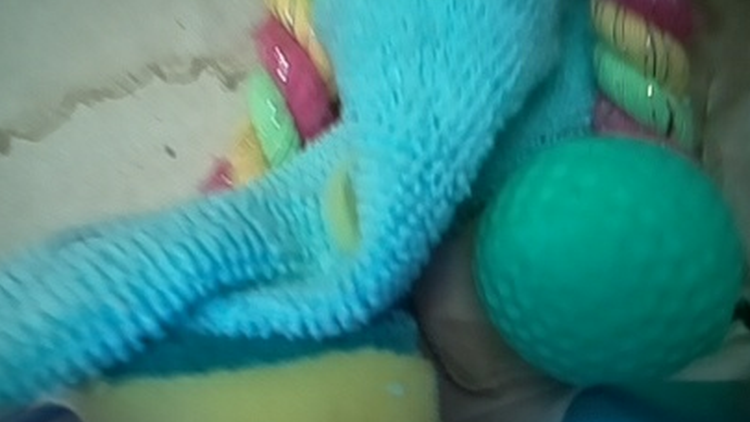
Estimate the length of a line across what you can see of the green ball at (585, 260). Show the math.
Real span ≈ 3.6 cm
Edges: (476, 260), (743, 260)
Apparent span = 743 − 476 = 267 px
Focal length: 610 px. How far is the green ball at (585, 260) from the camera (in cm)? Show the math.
Depth = focal length × real span ÷ apparent span = 610 × 3.6 ÷ 267 = 8.2 cm
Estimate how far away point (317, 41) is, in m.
0.110
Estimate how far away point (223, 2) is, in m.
0.130
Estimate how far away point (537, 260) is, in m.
0.085
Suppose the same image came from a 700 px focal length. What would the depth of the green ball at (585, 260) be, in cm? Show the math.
Depth = focal length × real span ÷ apparent span = 700 × 3.6 ÷ 267 = 9.4 cm
